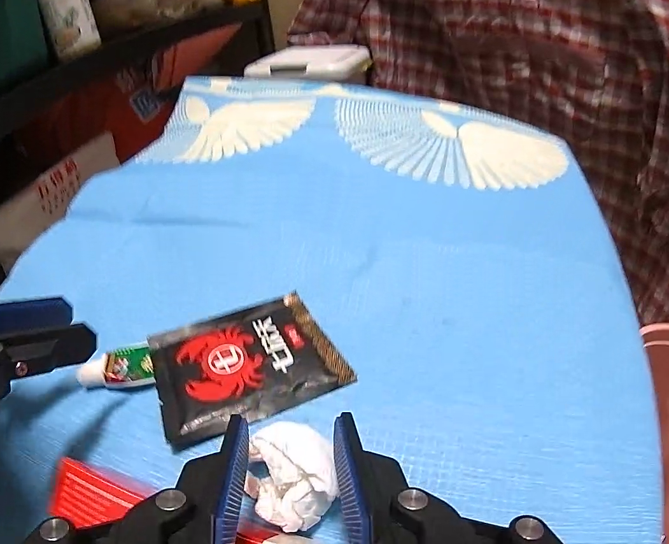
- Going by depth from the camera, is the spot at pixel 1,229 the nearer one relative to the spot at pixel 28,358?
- No.
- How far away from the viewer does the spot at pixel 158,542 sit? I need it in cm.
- 5.4 cm.
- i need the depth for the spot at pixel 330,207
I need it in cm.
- 29.7 cm.
